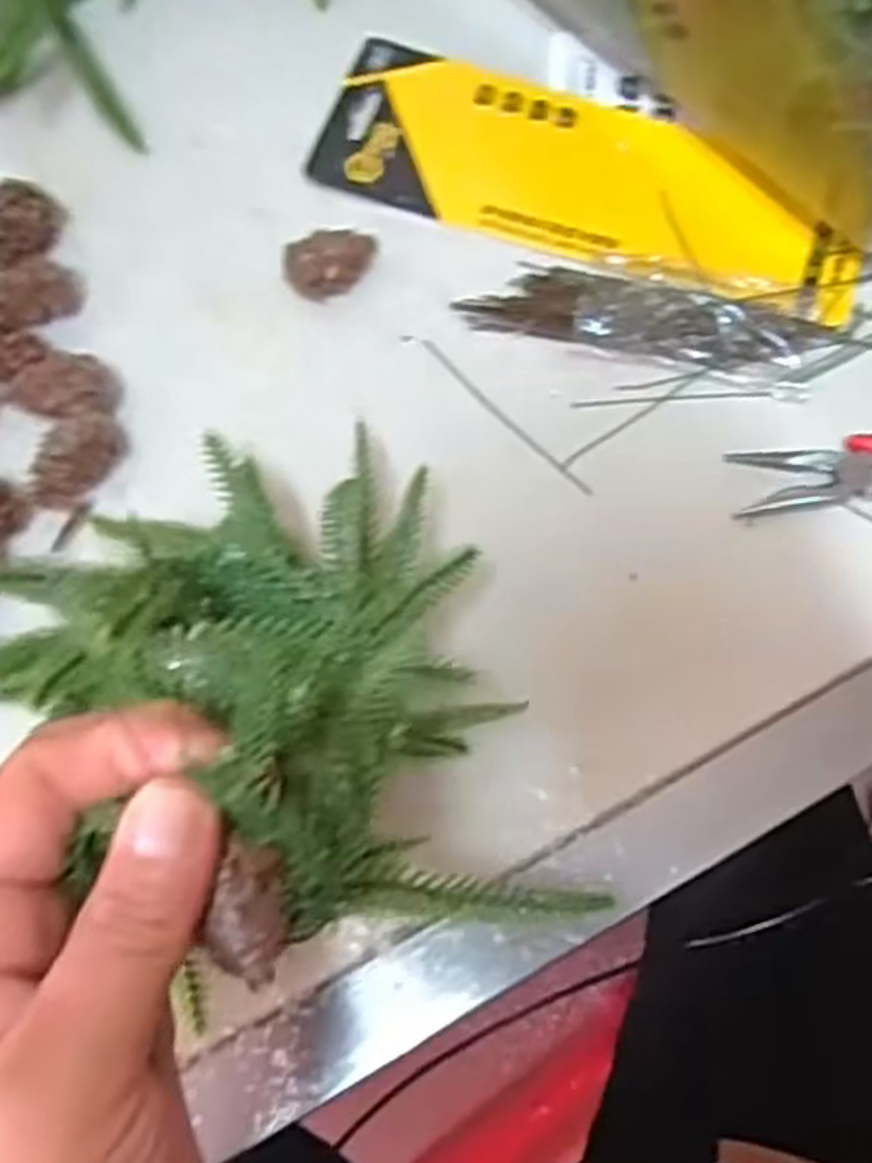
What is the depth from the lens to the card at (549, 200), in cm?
40.0
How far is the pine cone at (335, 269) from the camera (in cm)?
37.6
